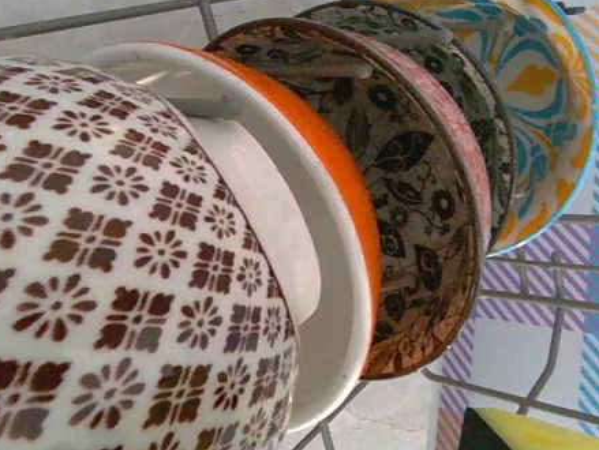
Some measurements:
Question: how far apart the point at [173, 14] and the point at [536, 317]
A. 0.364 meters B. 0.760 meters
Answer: A.

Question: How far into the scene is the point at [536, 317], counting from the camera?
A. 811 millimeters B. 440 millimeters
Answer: B.

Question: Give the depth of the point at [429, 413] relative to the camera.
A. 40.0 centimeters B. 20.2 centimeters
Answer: A.

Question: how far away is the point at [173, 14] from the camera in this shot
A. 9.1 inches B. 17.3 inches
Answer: A.

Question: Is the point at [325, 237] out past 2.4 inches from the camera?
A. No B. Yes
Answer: B.

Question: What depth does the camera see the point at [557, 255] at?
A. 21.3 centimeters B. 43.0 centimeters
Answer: B.

